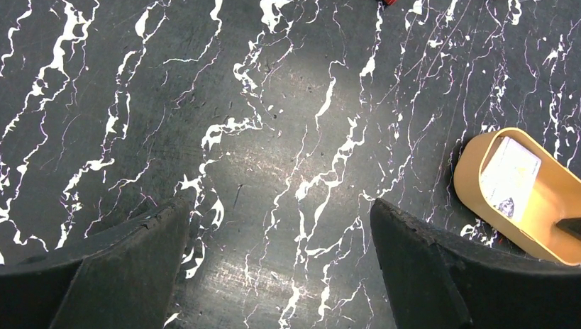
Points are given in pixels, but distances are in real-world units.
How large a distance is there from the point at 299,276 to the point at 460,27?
1.213ft

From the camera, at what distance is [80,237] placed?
10.27 inches

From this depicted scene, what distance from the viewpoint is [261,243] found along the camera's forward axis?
0.30 metres

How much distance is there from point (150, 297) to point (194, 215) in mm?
189

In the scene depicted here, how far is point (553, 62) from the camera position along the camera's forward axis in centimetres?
44.1

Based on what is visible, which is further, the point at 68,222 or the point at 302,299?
the point at 302,299

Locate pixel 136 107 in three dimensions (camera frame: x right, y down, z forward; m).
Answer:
(-0.144, -0.053, 0.282)

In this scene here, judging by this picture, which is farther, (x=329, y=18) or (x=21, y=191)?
(x=329, y=18)

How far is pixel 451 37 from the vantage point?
392 millimetres

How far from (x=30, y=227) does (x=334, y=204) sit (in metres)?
0.28

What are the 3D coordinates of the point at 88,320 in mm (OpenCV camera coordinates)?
(-48, 37, 71)

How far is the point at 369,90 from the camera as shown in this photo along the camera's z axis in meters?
0.35

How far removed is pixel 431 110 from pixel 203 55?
0.27 meters

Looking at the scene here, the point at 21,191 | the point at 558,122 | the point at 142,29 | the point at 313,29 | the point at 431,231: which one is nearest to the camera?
the point at 431,231

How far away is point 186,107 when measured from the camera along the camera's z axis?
295 mm

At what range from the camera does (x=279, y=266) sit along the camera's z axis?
30.7 cm

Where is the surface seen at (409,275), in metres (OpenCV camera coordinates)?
(0.040, 0.038, 0.104)

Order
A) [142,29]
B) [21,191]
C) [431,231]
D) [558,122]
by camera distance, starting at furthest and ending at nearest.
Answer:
1. [558,122]
2. [142,29]
3. [21,191]
4. [431,231]

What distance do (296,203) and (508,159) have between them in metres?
0.25

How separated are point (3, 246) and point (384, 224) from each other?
0.30 meters

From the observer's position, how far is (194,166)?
0.958 ft

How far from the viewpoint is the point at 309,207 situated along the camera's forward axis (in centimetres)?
32.1
